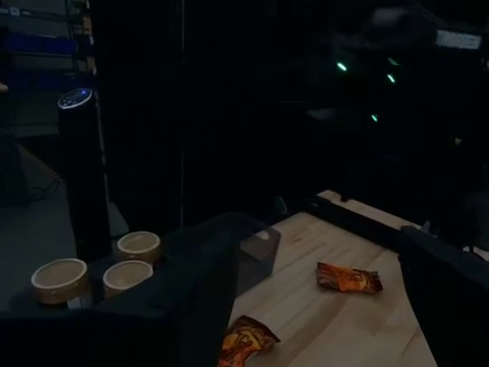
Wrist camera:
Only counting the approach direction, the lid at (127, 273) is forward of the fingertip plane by 259mm.
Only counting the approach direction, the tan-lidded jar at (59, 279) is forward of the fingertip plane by 235mm.
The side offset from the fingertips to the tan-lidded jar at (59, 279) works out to 290mm left.
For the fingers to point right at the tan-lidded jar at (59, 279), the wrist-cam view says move down.
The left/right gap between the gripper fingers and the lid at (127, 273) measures 218mm left.
